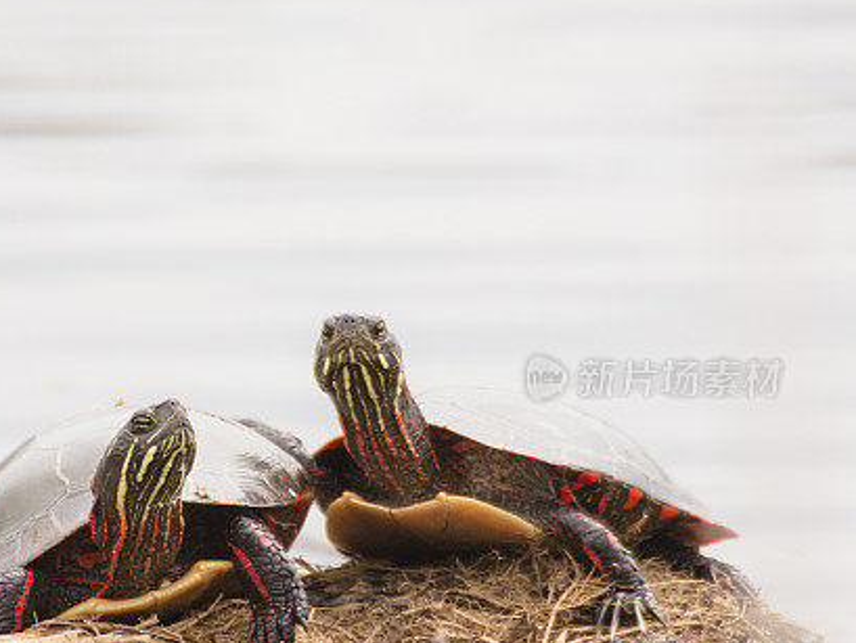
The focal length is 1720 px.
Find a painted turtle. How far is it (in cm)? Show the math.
Location: (488, 474)
Edges: (317, 378), (739, 579)
Size in pixels = sqrt((739 - 317)^2 + (579 - 378)^2) = 467 px
Physical size: about 15.5 cm
Depth = focal length * physical size / size in pixels = 1720 * 15.5 / 467 = 57.1 cm
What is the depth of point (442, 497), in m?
0.554
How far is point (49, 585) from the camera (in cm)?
52.9
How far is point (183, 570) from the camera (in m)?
0.520
